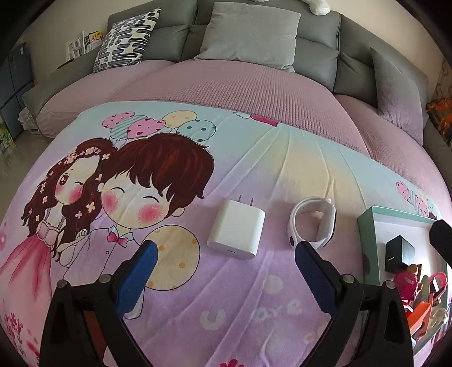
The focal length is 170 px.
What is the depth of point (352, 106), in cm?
50.7
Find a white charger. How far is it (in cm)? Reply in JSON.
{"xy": [236, 231], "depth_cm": 14.1}
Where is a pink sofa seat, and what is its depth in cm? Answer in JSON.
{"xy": [96, 88], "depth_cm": 45.3}
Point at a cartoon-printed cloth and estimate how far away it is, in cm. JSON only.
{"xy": [130, 172], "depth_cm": 19.1}
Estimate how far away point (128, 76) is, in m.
0.495
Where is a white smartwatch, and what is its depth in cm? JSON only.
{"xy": [324, 205], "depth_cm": 16.2}
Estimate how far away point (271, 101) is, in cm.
34.8
